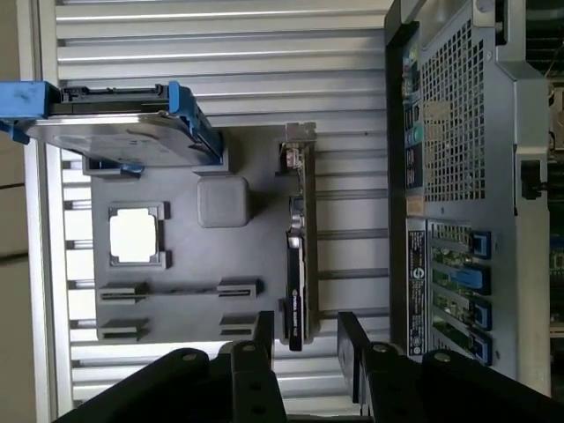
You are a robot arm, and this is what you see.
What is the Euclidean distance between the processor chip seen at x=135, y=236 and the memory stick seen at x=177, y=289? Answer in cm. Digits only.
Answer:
6.5
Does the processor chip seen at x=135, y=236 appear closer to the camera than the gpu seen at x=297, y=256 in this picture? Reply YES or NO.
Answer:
NO.
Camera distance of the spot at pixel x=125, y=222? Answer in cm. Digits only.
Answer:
32.1
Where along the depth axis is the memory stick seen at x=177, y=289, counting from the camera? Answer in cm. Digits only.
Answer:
33.8
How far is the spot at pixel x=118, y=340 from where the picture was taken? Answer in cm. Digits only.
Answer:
31.5
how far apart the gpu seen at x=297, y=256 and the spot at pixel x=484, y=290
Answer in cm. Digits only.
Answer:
12.4
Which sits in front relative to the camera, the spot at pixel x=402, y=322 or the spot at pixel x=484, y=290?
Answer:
spot at pixel x=484, y=290
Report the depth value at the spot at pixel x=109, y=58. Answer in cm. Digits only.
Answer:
34.1
